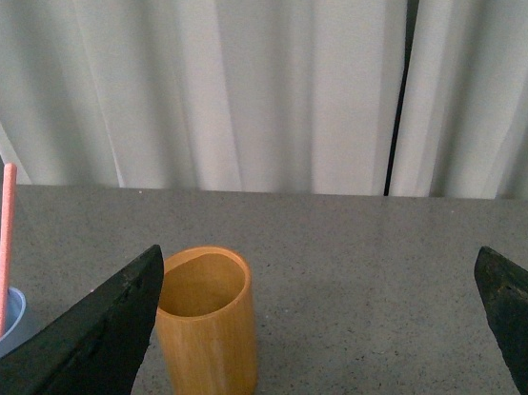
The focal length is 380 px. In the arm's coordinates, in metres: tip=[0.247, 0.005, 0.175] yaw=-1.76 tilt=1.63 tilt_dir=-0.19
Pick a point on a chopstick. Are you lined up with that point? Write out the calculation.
Chopstick: pixel (6, 243)
Spot straight below the gripper: below the image
Gap right in the image ~ -0.239 m
Gap up in the image ~ 0.171 m
Image right, in the arm's axes = (cos(yaw), sin(yaw)) = (cos(-1.76), sin(-1.76)) = (-0.188, -0.982)
Image up, in the arm's axes = (-sin(yaw), cos(yaw)) = (0.982, -0.188)
Move = gap right * image right + gap up * image up = -0.239 * (-0.188, -0.982) + 0.171 * (0.982, -0.188) = (0.213, 0.203) m
Target = tip + move = (0.247, 0.005) + (0.213, 0.203) = (0.460, 0.208) m
Distance to move = sqrt(0.213**2 + 0.203**2) = 0.294 m
Lined up (within 0.02 m)? 0.294 >= 0.02, so no
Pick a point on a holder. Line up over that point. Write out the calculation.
Holder: pixel (206, 324)
Spot straight below the gripper: below the image
Gap right in the image ~ -0.064 m
Gap up in the image ~ 0.104 m
Image right, in the arm's axes = (cos(yaw), sin(yaw)) = (cos(-1.76), sin(-1.76)) = (-0.188, -0.982)
Image up, in the arm's axes = (-sin(yaw), cos(yaw)) = (0.982, -0.188)
Move = gap right * image right + gap up * image up = -0.064 * (-0.188, -0.982) + 0.104 * (0.982, -0.188) = (0.114, 0.043) m
Target = tip + move = (0.247, 0.005) + (0.114, 0.043) = (0.361, 0.048) m
Distance to move = sqrt(0.114**2 + 0.043**2) = 0.122 m
Already lined up (within 0.02 m)? 0.122 >= 0.02, so no
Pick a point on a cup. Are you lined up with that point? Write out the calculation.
Cup: pixel (19, 321)
Spot straight below the gripper: below the image
Gap right in the image ~ -0.221 m
Gap up in the image ~ 0.132 m
Image right, in the arm's axes = (cos(yaw), sin(yaw)) = (cos(-1.76), sin(-1.76)) = (-0.188, -0.982)
Image up, in the arm's axes = (-sin(yaw), cos(yaw)) = (0.982, -0.188)
Move = gap right * image right + gap up * image up = -0.221 * (-0.188, -0.982) + 0.132 * (0.982, -0.188) = (0.171, 0.192) m
Target = tip + move = (0.247, 0.005) + (0.171, 0.192) = (0.418, 0.197) m
Distance to move = sqrt(0.171**2 + 0.192**2) = 0.257 m
Lined up (within 0.02 m)? 0.257 >= 0.02, so no
